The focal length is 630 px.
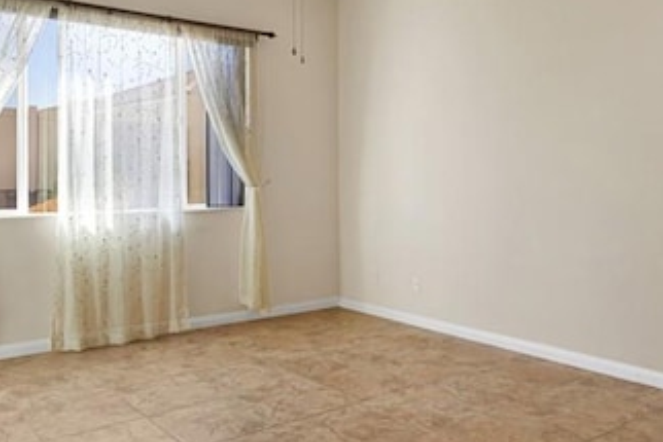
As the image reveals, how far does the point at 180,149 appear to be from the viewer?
490cm

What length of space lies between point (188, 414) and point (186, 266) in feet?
5.96

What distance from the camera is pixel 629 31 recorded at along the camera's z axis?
3.85 m

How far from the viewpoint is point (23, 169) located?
4.24 metres

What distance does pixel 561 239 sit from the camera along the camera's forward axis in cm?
428

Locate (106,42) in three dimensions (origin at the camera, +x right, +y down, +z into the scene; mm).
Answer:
(-1661, -1319, 4455)

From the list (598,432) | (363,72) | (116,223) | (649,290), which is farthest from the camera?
(363,72)

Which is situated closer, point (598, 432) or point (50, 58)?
point (598, 432)

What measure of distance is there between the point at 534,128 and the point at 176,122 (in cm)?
265

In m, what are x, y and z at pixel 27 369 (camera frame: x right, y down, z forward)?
(-1.93, 0.93, 4.00)

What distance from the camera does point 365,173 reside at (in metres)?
5.68

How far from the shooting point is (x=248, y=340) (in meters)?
4.78

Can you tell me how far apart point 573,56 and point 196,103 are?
282 cm

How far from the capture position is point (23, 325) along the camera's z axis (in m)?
4.26

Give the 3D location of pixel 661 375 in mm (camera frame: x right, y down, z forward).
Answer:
(1881, 867, 3846)

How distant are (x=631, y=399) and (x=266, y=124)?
333 cm

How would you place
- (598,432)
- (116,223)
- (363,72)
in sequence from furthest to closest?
(363,72) > (116,223) > (598,432)

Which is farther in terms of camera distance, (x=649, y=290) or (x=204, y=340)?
(x=204, y=340)

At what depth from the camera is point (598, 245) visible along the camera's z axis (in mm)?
4092

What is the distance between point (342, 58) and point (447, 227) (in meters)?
1.92

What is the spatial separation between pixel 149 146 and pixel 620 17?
10.9 feet

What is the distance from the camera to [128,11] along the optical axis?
4520 millimetres

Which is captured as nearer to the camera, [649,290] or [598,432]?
[598,432]
